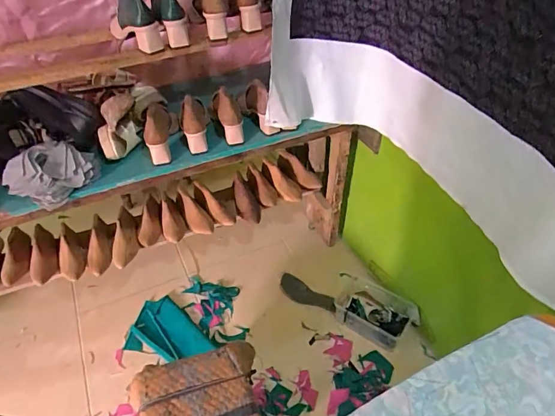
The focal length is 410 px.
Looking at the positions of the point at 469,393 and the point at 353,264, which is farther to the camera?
the point at 353,264

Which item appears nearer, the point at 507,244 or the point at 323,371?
the point at 507,244

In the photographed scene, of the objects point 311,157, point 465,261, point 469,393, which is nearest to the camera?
point 469,393

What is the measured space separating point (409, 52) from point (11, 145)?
101.2 centimetres

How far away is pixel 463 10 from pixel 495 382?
2.305ft

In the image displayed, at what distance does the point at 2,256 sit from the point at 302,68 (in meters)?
1.17

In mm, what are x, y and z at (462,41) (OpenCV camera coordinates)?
(385, -348, 862)

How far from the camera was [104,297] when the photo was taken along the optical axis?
1.56 meters

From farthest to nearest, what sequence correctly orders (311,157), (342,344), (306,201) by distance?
(306,201)
(311,157)
(342,344)

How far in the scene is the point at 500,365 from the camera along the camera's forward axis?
0.57 metres

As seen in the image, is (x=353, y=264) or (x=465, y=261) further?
(x=353, y=264)

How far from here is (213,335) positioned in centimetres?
142.8

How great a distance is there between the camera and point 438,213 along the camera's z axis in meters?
1.26

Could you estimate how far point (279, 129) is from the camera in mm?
1172

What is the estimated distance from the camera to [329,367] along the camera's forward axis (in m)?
1.32

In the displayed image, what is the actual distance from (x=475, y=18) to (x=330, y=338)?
1015mm

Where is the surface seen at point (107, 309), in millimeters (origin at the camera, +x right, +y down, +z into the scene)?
(-630, 375, 1529)

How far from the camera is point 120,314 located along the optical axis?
4.968 ft

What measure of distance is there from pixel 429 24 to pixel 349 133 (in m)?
0.43

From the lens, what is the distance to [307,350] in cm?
136.9

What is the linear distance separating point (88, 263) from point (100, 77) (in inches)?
23.09

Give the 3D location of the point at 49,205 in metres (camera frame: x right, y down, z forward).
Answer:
(-0.538, -0.005, 0.976)

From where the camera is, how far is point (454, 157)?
1.01 m
